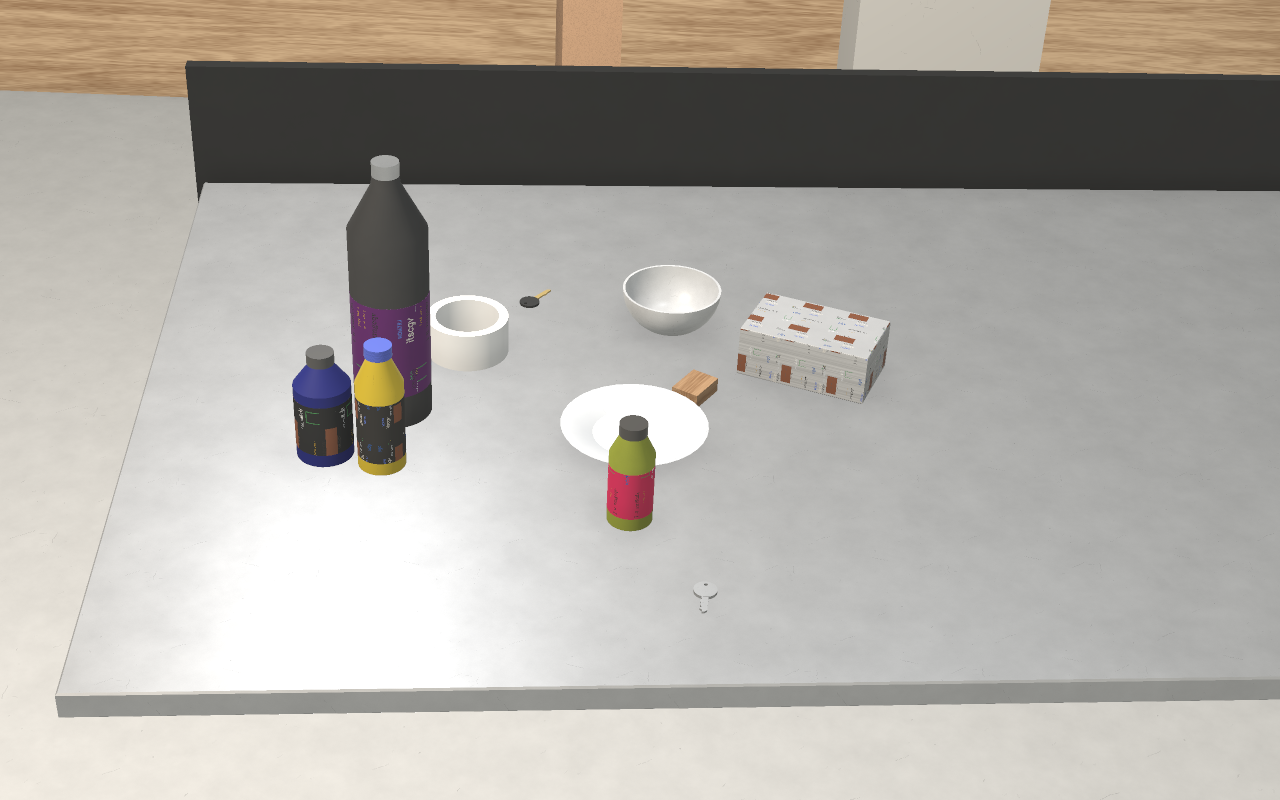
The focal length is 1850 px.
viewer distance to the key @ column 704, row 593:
1.86 metres
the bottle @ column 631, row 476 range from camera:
1.91 metres
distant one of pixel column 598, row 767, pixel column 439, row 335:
Pixel column 598, row 767
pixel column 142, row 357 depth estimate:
3.64 metres
